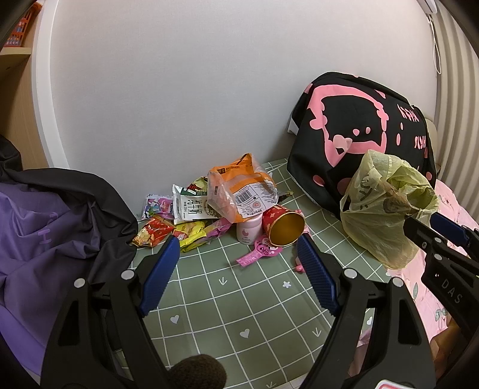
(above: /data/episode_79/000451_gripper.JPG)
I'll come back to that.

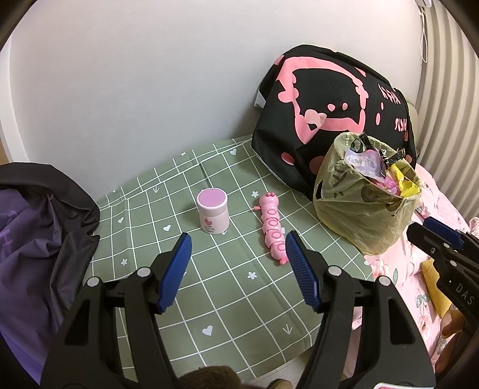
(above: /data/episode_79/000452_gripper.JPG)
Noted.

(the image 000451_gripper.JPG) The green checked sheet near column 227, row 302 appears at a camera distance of 26.1 cm.
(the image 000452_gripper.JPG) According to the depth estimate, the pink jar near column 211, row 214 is 28.8 cm from the camera.
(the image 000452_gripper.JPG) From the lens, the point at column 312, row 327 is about 19.4 cm away.
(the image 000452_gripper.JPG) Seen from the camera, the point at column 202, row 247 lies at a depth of 29.9 cm.
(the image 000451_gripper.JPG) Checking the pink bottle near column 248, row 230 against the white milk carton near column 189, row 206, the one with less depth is the pink bottle.
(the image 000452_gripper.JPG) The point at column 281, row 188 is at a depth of 38.1 cm.
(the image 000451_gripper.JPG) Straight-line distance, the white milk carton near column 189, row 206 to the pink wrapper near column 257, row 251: 17.8 cm.
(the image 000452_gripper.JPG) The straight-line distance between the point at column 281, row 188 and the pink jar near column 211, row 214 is 16.8 cm.
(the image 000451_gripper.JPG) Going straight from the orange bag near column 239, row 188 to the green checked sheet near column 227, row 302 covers 20.5 cm.
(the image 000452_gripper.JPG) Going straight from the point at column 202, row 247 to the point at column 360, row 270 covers 28.7 cm.
